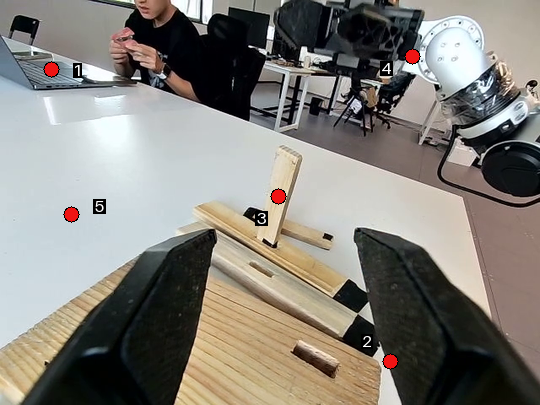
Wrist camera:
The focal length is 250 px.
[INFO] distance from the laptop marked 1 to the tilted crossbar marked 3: 37.2in
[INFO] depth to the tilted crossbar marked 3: 10.4in
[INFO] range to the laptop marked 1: 30.0in
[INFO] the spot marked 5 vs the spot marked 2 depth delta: 9.0in
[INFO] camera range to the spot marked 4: 10.7in
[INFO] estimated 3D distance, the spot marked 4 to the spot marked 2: 12.4in
